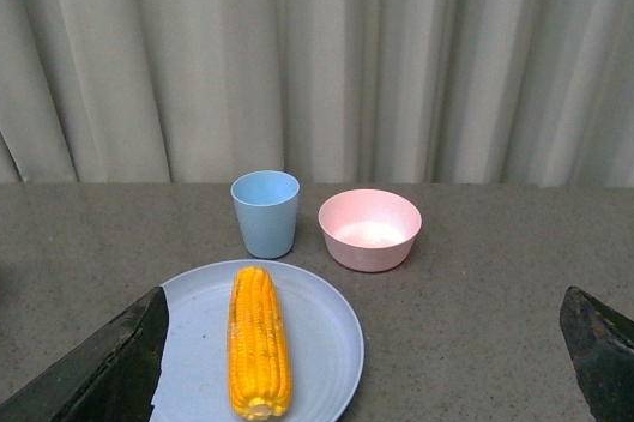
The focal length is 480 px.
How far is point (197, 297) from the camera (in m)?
0.49
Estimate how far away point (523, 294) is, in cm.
50.5
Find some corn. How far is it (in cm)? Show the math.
Position in the image: (258, 350)
Edges: (228, 343), (285, 343)
Apparent size = 285 − 228 = 57 px
Actual size ≈ 4.7 cm
Distance = focal length × actual size ÷ apparent size = 480 × 4.7 ÷ 57 = 39.6 cm
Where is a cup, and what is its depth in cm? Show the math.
Position in the image: (271, 236)
Edges: (236, 214), (295, 214)
Apparent size = 295 − 236 = 59 px
Actual size ≈ 6.5 cm
Distance = focal length × actual size ÷ apparent size = 480 × 6.5 ÷ 59 = 52.9 cm
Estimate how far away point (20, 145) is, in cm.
67.6
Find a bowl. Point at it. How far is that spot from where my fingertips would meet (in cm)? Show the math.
Where the fingertips would meet: pixel (353, 299), depth ≈ 10.0 cm
Bowl: pixel (369, 227), depth ≈ 60.6 cm
Ahead = object depth − fingertip depth = 60.6 − 10.0 = 50.6 cm
Right of the fingertips ≈ 6.0 cm
Down from the fingertips ≈ 2.2 cm
Distance = √(ahead² + right² + down²) = √(50.6² + 6.0² + 2.2²) = 51.0 cm
